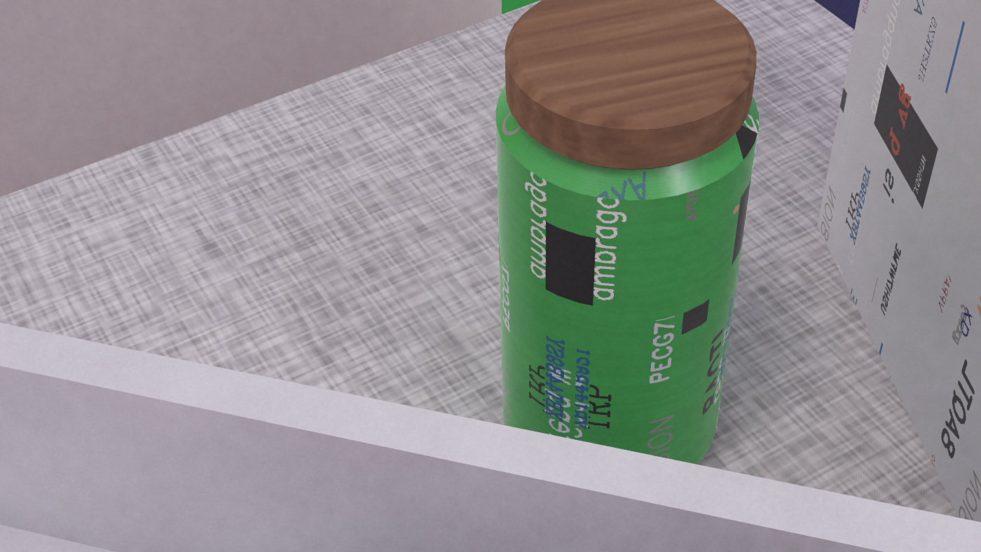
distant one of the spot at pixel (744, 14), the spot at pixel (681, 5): The spot at pixel (744, 14)
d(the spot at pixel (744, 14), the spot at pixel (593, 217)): 27.1 cm
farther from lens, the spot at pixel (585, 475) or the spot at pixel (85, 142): The spot at pixel (85, 142)
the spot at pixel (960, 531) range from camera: 30.0 cm
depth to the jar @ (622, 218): 32.0 cm
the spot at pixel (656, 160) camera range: 31.1 cm
